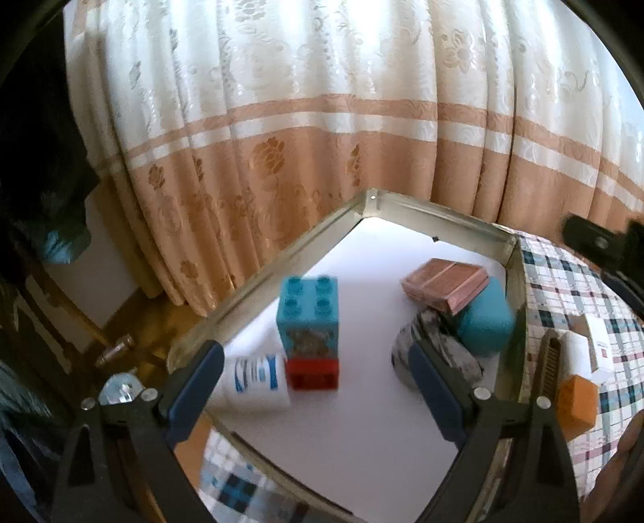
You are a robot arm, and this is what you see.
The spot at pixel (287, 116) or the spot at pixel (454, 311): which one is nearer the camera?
the spot at pixel (454, 311)
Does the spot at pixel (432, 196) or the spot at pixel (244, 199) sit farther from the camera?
the spot at pixel (244, 199)
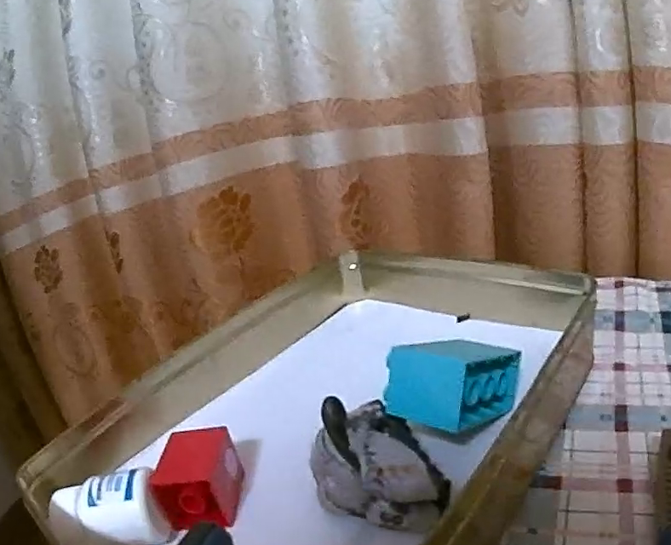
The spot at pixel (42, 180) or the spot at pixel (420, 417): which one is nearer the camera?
the spot at pixel (420, 417)
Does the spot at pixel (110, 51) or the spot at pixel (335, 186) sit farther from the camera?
the spot at pixel (110, 51)
